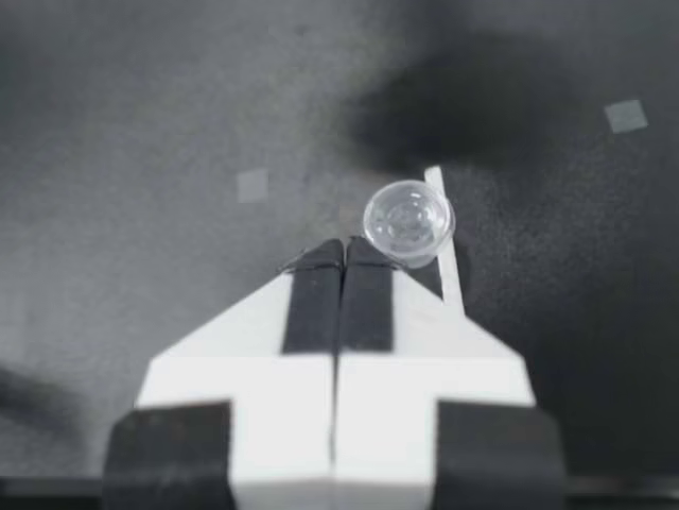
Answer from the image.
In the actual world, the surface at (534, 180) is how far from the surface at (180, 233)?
208 mm
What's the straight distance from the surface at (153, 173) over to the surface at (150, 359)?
124 mm
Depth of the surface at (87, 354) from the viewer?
389 mm
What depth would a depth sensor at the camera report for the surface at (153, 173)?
432 mm
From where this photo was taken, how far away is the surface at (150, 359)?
379 mm
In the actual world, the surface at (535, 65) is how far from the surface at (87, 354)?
313 mm
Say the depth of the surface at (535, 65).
404 mm
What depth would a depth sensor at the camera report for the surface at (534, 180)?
374 mm
